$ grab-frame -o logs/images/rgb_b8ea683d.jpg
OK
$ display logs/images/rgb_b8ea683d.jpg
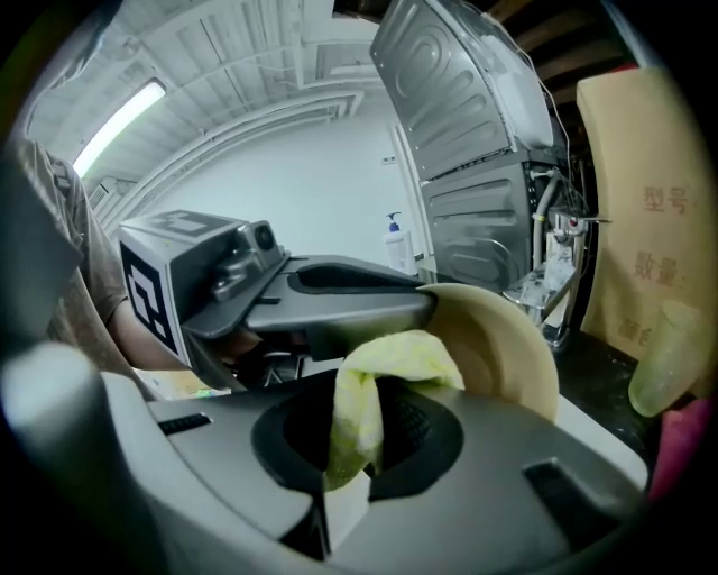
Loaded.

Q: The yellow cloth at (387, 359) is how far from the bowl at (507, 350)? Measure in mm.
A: 89
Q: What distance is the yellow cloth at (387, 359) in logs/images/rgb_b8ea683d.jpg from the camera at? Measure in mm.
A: 64
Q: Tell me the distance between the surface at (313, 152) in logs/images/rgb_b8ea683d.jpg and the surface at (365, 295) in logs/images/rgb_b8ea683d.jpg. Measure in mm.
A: 2350
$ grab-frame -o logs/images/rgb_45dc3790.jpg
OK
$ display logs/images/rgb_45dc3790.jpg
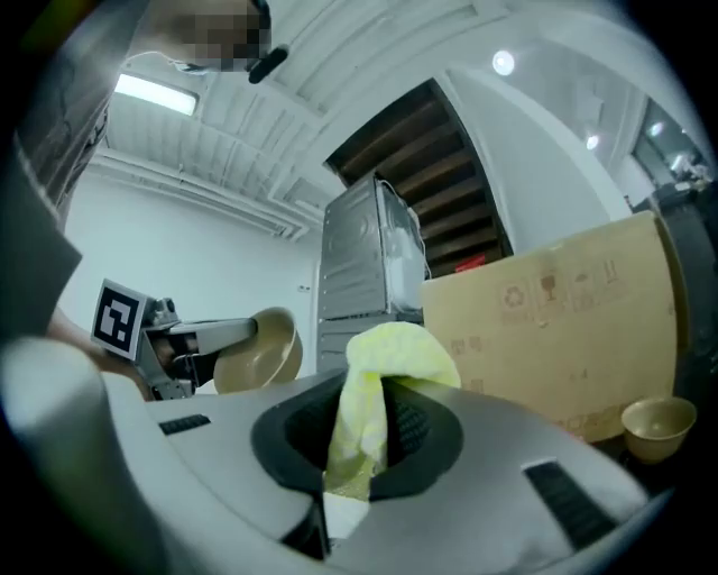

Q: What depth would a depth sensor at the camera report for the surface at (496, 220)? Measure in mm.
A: 1326
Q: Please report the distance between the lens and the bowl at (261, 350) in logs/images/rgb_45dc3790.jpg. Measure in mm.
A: 193
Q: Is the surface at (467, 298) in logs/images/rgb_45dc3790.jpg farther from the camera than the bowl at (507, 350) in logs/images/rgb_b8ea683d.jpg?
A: Yes.
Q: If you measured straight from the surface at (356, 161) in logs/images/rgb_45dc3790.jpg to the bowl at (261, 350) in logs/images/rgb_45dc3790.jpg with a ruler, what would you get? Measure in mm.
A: 1800
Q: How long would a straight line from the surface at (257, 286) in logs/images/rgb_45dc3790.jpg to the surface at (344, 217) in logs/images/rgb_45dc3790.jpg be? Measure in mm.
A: 1663
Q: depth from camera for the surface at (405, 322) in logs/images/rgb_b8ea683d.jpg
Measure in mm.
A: 103
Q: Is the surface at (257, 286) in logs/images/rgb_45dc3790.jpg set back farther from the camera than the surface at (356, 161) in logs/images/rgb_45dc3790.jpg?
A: Yes.
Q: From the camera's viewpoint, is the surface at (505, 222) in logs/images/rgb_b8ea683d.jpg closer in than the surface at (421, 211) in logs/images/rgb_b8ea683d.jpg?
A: Yes.
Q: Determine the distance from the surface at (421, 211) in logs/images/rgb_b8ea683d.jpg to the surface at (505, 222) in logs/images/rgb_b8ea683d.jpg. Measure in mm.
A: 2027
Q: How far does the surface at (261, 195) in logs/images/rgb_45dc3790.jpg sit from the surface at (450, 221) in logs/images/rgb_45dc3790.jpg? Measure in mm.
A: 2385
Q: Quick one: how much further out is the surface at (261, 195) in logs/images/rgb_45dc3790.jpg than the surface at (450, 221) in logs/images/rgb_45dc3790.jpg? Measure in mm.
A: 431
